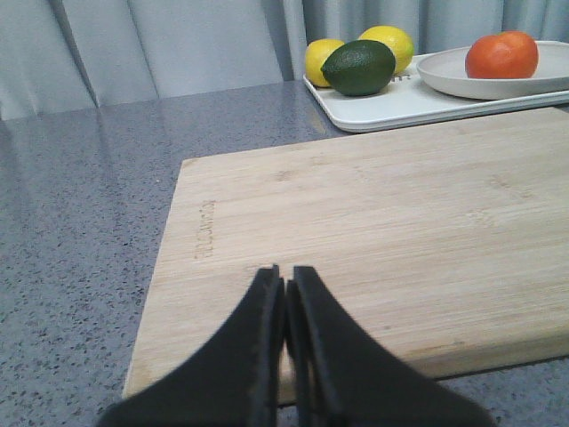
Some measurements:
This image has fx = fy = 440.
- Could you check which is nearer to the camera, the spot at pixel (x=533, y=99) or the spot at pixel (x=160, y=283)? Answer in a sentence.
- From the camera's viewpoint, the closer of the spot at pixel (x=533, y=99) and the spot at pixel (x=160, y=283) is the spot at pixel (x=160, y=283).
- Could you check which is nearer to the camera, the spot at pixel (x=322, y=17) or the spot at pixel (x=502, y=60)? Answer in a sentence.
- From the camera's viewpoint, the closer of the spot at pixel (x=322, y=17) and the spot at pixel (x=502, y=60) is the spot at pixel (x=502, y=60).
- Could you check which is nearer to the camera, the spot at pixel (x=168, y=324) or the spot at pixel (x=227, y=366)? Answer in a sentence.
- From the camera's viewpoint, the closer of the spot at pixel (x=168, y=324) and the spot at pixel (x=227, y=366) is the spot at pixel (x=227, y=366).
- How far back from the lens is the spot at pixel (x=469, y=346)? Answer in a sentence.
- Seen from the camera, the spot at pixel (x=469, y=346) lies at a depth of 165 millimetres.
